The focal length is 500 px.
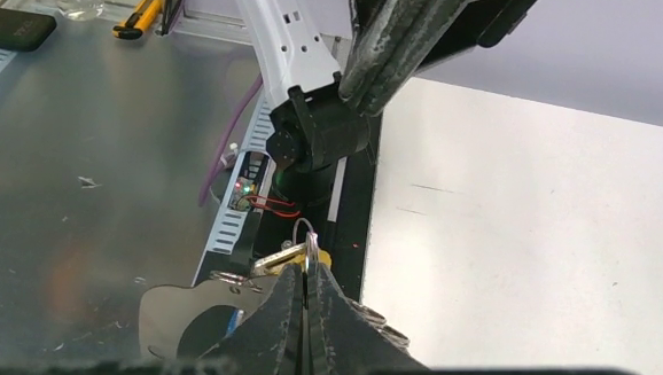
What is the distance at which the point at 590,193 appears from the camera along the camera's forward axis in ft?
2.049

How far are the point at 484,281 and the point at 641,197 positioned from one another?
26.7 cm

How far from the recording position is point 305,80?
1.492ft

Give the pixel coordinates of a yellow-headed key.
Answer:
[291, 258]

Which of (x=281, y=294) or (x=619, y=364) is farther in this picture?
(x=619, y=364)

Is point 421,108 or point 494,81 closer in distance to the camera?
point 421,108

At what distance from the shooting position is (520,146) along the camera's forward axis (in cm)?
66.5

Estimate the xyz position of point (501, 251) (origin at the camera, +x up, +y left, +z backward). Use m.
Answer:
(-0.071, -0.187, -0.549)

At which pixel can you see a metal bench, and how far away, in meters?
(29,164), 0.543 meters

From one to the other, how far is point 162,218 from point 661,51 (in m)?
0.700

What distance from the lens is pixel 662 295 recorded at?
540 millimetres

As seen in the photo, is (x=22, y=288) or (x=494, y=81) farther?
(x=494, y=81)

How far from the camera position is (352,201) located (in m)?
0.570

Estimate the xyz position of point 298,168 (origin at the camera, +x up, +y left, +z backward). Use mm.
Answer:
(18, 32, -478)

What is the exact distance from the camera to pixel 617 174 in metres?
0.653

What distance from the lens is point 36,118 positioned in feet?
1.928

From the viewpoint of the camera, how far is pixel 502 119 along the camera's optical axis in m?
0.695

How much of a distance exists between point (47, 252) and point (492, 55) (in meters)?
0.643

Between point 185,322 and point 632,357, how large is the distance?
434 mm
